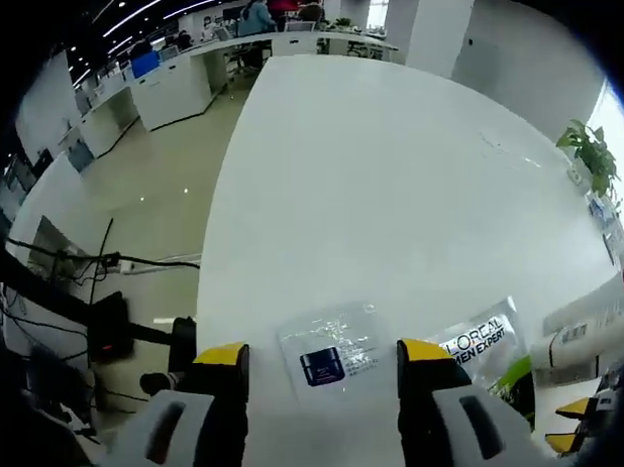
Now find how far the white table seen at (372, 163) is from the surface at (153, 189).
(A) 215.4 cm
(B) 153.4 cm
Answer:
B
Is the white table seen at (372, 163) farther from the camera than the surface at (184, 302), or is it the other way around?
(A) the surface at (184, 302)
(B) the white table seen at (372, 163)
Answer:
A
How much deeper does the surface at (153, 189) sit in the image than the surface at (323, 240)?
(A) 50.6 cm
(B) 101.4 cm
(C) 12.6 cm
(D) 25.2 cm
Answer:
B
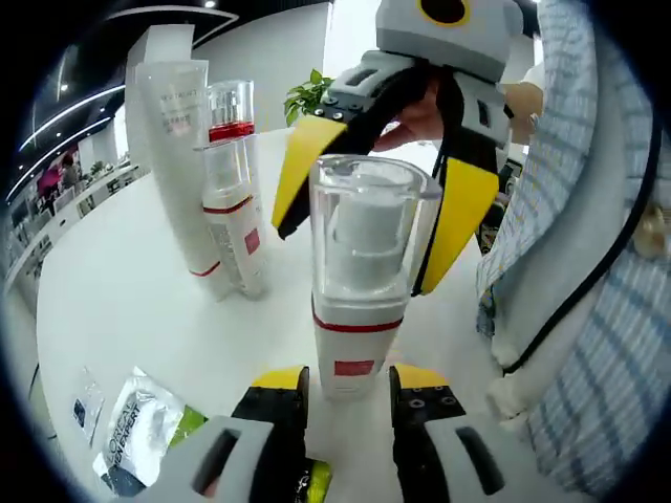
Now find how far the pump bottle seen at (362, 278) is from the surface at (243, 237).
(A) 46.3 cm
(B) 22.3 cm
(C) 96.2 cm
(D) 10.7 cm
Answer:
D
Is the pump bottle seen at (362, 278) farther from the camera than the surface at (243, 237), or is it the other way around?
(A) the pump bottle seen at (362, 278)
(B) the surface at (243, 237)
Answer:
B
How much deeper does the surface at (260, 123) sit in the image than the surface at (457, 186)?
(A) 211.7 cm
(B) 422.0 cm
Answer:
A
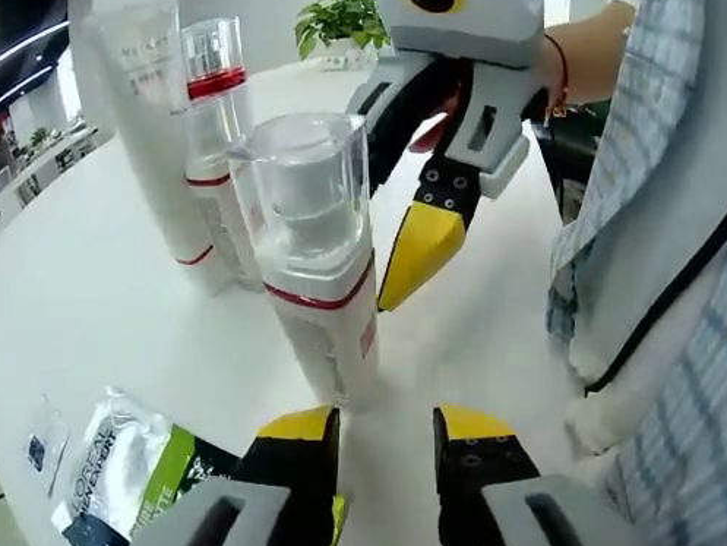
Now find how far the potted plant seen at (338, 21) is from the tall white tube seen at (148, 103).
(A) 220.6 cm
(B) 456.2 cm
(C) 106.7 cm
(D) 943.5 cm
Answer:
C
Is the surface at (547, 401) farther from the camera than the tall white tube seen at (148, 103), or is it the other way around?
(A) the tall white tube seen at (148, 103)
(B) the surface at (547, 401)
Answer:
B
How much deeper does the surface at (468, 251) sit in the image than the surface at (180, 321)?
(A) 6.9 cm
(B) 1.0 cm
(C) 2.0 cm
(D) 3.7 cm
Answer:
D
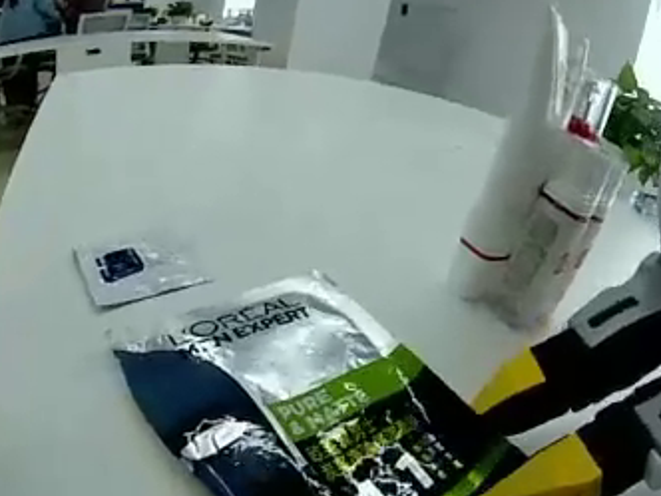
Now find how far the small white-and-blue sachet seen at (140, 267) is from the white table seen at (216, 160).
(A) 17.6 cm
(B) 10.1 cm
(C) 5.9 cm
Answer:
A
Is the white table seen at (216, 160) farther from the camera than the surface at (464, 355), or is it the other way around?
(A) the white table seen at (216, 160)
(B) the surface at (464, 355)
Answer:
A
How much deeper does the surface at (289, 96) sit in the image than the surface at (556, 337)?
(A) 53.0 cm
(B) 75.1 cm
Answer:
A
